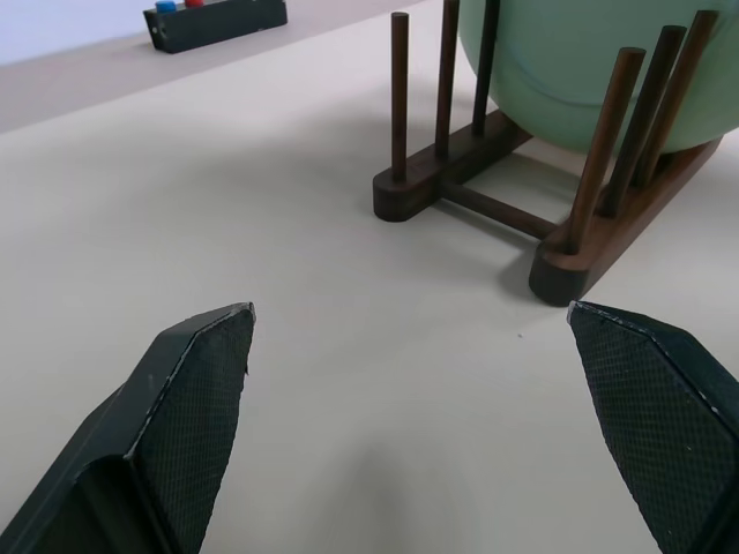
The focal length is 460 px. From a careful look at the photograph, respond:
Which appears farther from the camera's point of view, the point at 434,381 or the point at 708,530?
the point at 434,381

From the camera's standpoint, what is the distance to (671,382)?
68mm

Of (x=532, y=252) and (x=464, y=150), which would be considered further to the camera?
(x=464, y=150)

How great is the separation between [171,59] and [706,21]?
1.591 ft

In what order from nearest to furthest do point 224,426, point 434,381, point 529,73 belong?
1. point 224,426
2. point 434,381
3. point 529,73

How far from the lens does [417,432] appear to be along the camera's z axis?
0.477 feet

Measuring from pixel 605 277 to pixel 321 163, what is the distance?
178 mm

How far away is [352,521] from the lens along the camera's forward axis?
12.5cm

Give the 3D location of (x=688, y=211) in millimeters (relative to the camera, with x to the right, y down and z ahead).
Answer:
(171, -36, 242)

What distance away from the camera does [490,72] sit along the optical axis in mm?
256

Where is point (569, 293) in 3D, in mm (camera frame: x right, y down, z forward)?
(82, 6, 187)

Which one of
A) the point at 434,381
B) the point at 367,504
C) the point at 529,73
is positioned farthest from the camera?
the point at 529,73

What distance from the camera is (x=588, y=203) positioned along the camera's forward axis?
17.2cm

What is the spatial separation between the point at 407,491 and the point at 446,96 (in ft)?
0.625

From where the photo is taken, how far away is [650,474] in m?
0.074

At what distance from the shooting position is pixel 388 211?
239 millimetres

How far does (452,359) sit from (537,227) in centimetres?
8.4

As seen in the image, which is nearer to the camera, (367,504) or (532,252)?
(367,504)

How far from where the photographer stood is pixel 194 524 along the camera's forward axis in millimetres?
69

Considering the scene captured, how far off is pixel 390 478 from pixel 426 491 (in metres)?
0.011

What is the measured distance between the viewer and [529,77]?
245 mm

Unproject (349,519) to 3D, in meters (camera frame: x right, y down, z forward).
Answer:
(-0.006, 0.066, 0.125)

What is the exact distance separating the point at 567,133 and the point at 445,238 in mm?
96
